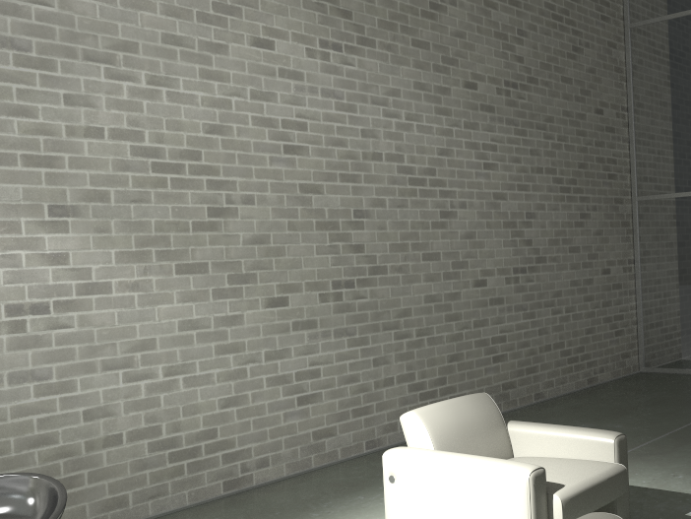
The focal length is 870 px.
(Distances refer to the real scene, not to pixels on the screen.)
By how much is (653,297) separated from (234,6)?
246 inches

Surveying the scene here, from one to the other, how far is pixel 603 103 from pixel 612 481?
6419 millimetres

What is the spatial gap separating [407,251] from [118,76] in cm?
278

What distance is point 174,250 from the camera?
5.36 m

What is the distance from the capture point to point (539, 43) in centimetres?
863

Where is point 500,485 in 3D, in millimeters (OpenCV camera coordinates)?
(667, 970, 3709)

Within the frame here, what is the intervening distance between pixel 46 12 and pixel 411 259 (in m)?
3.36

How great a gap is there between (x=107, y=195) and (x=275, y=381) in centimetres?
171

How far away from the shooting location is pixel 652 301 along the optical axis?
9.88 meters

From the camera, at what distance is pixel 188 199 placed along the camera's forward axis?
546cm

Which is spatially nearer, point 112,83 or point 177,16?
point 112,83

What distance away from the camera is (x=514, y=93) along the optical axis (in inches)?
325

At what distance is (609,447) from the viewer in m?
4.22

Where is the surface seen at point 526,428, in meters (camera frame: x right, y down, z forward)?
(0.95, 0.89, 4.55)

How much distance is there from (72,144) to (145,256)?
76 centimetres

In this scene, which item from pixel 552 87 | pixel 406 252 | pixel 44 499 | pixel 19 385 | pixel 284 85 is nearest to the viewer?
pixel 44 499

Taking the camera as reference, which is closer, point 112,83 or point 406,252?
point 112,83

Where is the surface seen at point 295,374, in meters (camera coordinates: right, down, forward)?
(-0.34, 0.80, 6.05)

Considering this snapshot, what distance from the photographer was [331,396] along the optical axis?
6297mm

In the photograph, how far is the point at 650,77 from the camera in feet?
32.3

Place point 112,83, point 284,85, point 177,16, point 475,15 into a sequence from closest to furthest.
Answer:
point 112,83 → point 177,16 → point 284,85 → point 475,15

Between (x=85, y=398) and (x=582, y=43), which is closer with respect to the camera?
(x=85, y=398)

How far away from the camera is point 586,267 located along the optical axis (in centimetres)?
917
